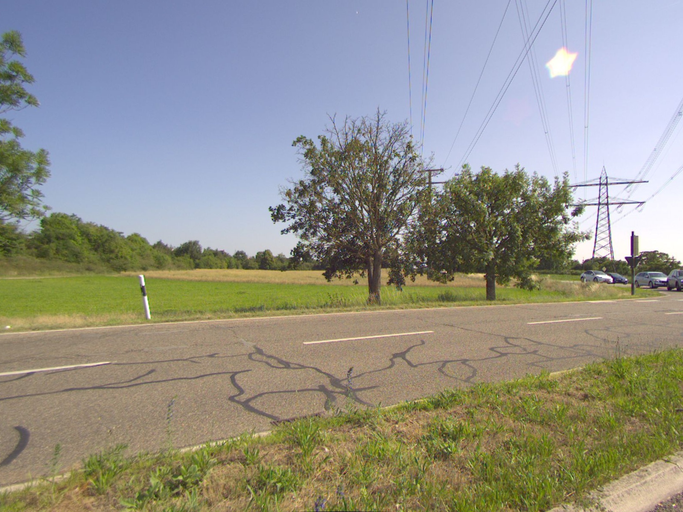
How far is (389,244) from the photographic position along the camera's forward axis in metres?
16.3

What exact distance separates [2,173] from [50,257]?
63330 millimetres

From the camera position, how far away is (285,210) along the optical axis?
54.0 ft

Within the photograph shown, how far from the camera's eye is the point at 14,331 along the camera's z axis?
25.6ft

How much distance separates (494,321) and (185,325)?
22.9 feet

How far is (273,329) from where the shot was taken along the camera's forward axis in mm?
8357

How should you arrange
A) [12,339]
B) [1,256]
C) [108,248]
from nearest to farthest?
[12,339], [1,256], [108,248]

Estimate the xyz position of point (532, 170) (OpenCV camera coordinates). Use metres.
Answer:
(8.00, -3.46, 17.59)

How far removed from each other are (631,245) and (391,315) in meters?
21.0

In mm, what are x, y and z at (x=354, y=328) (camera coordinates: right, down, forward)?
(265, 1457, 8808)

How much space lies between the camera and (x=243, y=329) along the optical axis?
8.37m

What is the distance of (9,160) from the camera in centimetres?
891

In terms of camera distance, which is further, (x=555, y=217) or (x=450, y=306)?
(x=555, y=217)

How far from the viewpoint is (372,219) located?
1478 cm

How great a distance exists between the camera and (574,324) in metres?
9.37

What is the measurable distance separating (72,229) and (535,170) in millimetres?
73144

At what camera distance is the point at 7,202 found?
9.42 metres

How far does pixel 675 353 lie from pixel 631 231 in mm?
22251

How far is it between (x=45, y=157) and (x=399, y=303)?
1029 cm

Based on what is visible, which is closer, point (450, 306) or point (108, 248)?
point (450, 306)

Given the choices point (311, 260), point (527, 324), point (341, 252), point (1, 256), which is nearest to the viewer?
point (527, 324)

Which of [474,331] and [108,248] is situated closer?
[474,331]

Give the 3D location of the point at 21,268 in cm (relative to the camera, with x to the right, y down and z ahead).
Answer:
(-3881, 141, 5144)
